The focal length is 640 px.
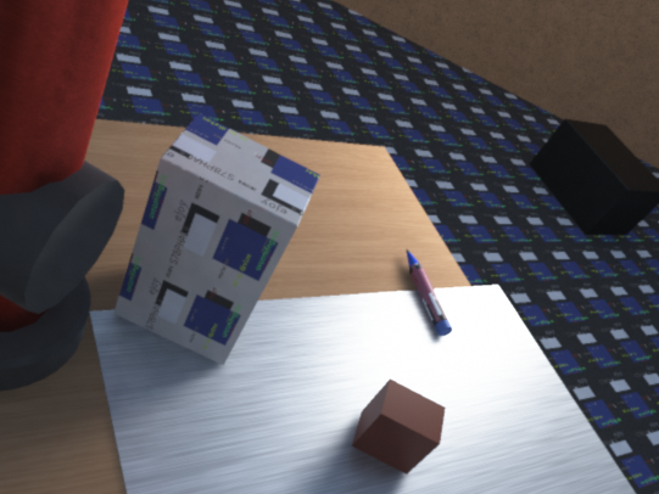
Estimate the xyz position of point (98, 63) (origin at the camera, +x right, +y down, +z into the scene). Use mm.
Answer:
(-114, -90, 315)

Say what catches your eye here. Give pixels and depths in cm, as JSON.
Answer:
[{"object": "marker", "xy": [429, 296], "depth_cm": 65.0}, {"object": "block", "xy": [400, 426], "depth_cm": 47.4}, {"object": "box", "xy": [211, 236], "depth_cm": 42.5}]

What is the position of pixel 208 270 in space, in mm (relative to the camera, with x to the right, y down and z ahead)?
(-85, 17, 445)

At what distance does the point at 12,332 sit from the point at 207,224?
0.480 ft

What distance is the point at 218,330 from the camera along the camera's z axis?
1.579 feet

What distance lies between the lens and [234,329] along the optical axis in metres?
0.476

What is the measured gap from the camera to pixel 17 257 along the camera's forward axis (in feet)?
1.100

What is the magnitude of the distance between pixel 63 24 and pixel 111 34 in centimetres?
2.8

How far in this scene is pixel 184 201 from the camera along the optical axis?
412 mm

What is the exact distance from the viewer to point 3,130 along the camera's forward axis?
1.025 feet

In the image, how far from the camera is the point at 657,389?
231.7 cm

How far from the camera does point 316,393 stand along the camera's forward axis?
52.5 cm

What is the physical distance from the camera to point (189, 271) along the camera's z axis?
1.477 ft
